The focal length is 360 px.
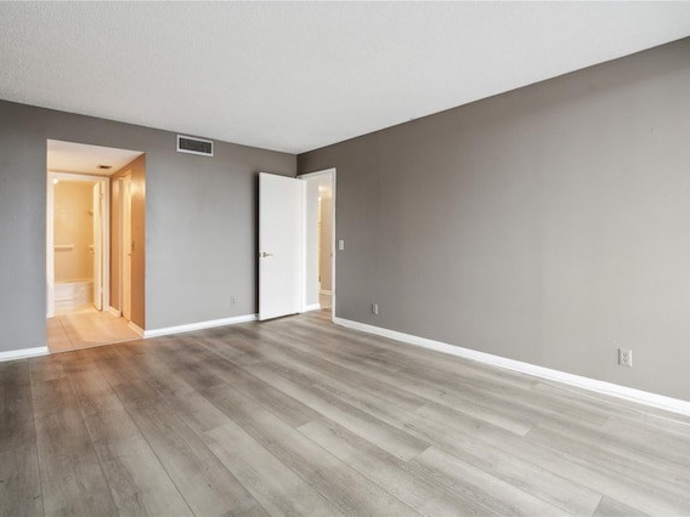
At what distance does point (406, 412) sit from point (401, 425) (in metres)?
0.20

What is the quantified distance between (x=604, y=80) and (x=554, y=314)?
191 centimetres

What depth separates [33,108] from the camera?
12.0 feet

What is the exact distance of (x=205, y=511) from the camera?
1.59 m

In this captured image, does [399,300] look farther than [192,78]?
Yes

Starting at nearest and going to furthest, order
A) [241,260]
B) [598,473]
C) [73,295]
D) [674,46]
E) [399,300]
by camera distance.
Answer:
[598,473] < [674,46] < [399,300] < [241,260] < [73,295]

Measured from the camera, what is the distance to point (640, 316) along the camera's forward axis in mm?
2639

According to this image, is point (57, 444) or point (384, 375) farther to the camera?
point (384, 375)

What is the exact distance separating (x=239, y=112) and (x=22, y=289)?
2877 millimetres

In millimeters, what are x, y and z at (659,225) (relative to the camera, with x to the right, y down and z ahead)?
(2262, -240, 2552)

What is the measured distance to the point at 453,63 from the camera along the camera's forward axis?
2.77m

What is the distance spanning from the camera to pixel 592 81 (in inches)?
111

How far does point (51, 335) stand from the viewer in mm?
4463

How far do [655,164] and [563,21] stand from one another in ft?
4.05

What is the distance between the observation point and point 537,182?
3.14m

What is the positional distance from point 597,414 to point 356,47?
309cm

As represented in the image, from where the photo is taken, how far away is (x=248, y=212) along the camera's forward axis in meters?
5.33

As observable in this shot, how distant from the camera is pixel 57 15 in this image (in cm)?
219

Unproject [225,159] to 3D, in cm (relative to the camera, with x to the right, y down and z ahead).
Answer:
(-169, -140, 505)

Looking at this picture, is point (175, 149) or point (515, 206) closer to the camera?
point (515, 206)

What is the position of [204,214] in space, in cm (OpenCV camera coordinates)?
(-192, -61, 489)

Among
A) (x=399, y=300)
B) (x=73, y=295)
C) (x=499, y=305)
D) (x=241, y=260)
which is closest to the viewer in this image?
(x=499, y=305)

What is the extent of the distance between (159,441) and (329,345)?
2175 millimetres
